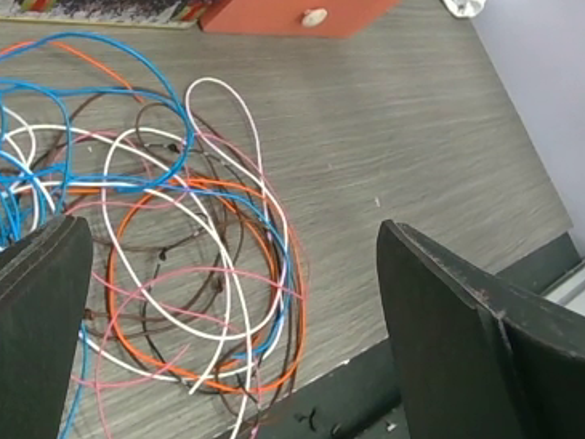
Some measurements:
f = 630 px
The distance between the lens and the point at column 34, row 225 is 30.5 cm.
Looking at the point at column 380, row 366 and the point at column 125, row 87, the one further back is the point at column 380, row 366.
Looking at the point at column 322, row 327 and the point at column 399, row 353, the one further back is the point at column 322, row 327.
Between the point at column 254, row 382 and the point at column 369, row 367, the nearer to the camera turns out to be the point at column 254, row 382.
